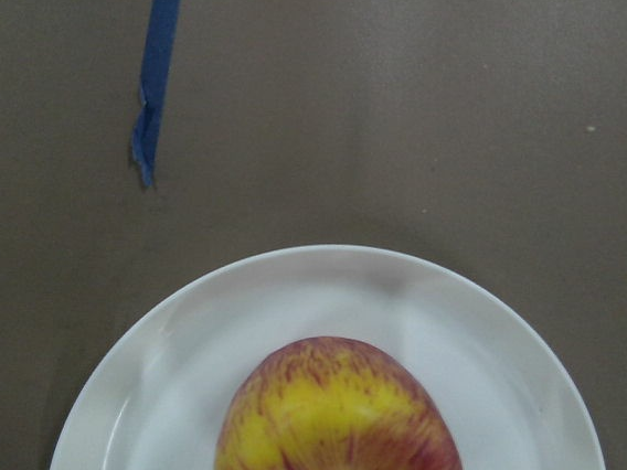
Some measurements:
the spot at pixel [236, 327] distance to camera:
17.7 centimetres
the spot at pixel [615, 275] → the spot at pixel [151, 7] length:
19.6 centimetres
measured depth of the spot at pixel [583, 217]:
19.1 centimetres
